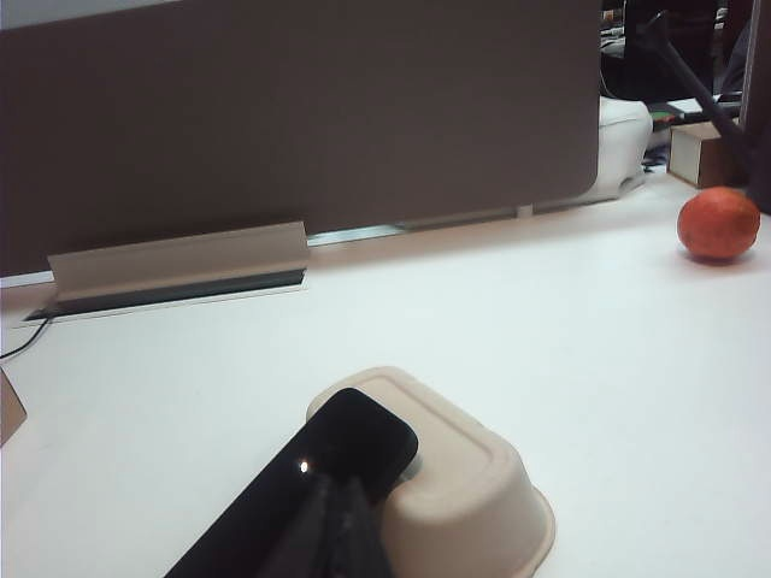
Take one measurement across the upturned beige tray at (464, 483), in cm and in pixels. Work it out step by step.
Physical size ≈ 8.4 cm
Opposite edges: (385, 507), (505, 439)
Size in the image = sqrt((505 - 385)^2 + (507 - 439)^2) = 138 px
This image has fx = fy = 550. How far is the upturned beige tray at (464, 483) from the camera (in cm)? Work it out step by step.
Depth = focal length * physical size / size in the image = 550 * 8.4 / 138 = 33.5 cm
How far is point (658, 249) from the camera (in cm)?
67.3
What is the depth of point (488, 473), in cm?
31.1
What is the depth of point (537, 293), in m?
0.61
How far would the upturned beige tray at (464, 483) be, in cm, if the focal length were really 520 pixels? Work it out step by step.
Depth = focal length * physical size / size in the image = 520 * 8.4 / 138 = 31.7 cm
